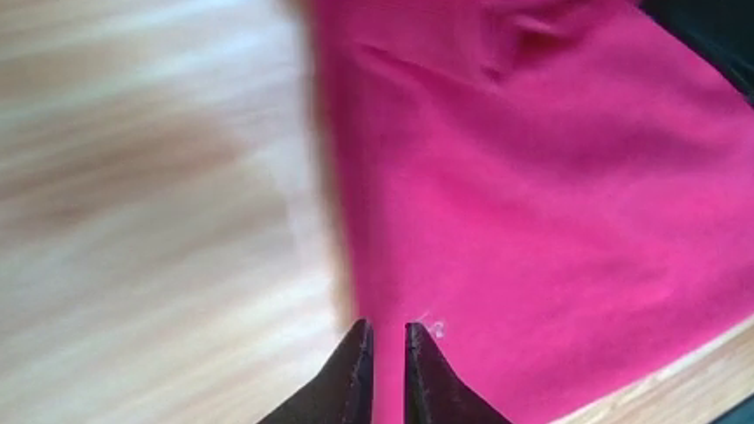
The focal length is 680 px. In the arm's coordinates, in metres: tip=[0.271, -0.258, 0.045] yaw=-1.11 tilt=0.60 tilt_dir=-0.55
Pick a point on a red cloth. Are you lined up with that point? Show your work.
Red cloth: pixel (568, 201)
Where the gripper would land if lowered vertically: (316, 263)
Error right in the image ~ 0.075 m
Error up in the image ~ 0.004 m
Image right, in the arm's axes = (cos(yaw), sin(yaw)) = (cos(-1.11), sin(-1.11)) = (0.445, -0.896)
Image up, in the arm's axes = (-sin(yaw), cos(yaw)) = (0.896, 0.445)
Move = error right * image right + error up * image up = 0.075 * (0.445, -0.896) + 0.004 * (0.896, 0.445) = (0.037, -0.065) m
Goal = tip + move = (0.271, -0.258) + (0.037, -0.065) = (0.308, -0.323) m
Length of the move = sqrt(0.037**2 + (-0.065)**2) = 0.075 m
Lined up (within 0.02 m)? 0.075 >= 0.02, so no
